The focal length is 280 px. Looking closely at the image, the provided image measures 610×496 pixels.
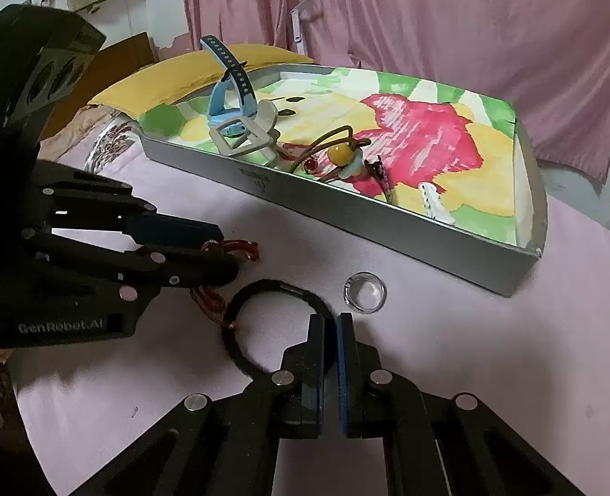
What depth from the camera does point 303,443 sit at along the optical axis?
0.094 m

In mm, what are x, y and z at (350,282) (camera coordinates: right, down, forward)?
(23, 17, 141)

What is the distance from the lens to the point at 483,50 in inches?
28.02

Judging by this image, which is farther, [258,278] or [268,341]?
[258,278]

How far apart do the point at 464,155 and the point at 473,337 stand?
6.88 inches

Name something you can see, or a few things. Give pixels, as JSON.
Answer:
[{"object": "hair band", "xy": [250, 345]}, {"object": "ring", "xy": [364, 298]}]

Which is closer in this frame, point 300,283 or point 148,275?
point 148,275

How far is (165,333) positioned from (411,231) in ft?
0.450

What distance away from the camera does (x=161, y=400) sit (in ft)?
0.349

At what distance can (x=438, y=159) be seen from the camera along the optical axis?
0.211m

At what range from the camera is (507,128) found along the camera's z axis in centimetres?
22.7

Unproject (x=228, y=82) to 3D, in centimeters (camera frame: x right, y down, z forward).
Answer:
(-7.7, -16.0, 23.0)

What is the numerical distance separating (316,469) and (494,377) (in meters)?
0.092

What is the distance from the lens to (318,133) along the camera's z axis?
24.5cm

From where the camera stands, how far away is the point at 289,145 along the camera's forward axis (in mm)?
232

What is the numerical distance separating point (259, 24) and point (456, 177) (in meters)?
1.581

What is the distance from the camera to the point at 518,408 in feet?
0.284

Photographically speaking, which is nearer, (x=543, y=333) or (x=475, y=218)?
(x=543, y=333)
